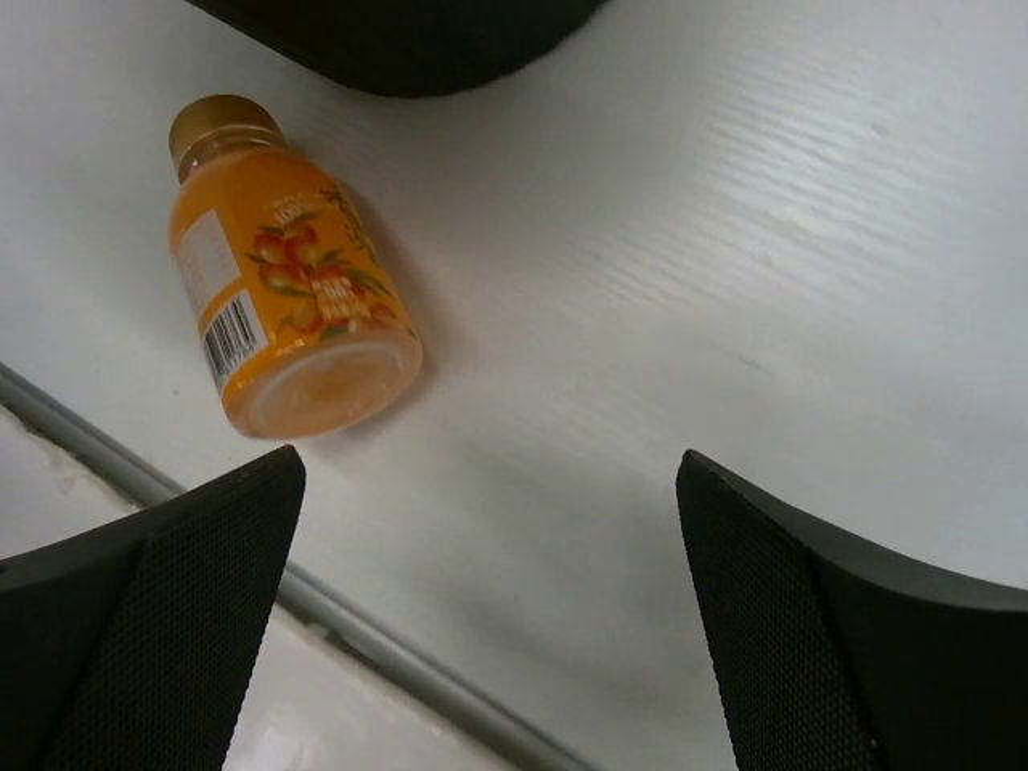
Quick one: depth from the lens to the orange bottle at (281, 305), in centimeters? approximately 17.3 cm
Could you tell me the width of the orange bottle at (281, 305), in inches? approximately 2.2 in
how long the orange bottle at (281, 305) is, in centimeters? approximately 12.5 cm
